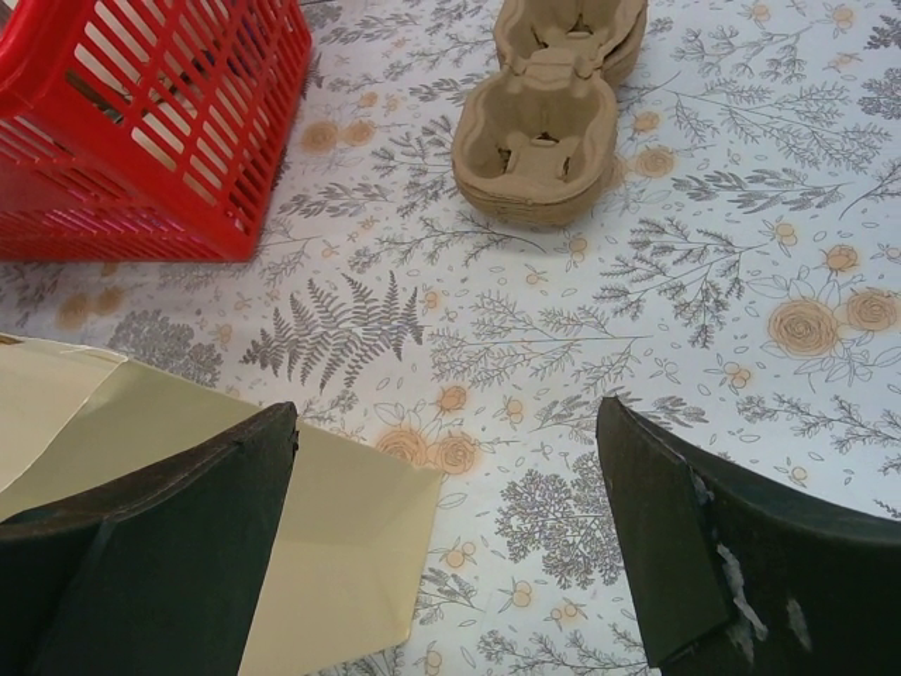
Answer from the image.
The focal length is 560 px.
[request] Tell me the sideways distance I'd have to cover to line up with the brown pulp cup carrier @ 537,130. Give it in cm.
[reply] right: 6.4 centimeters
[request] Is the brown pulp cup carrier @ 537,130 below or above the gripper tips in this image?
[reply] above
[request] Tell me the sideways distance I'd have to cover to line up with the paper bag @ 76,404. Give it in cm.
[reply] left: 8.8 centimeters
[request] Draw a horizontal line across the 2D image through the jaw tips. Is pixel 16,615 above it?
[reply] no
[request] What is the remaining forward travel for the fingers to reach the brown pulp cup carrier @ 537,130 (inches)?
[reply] 12.0 inches
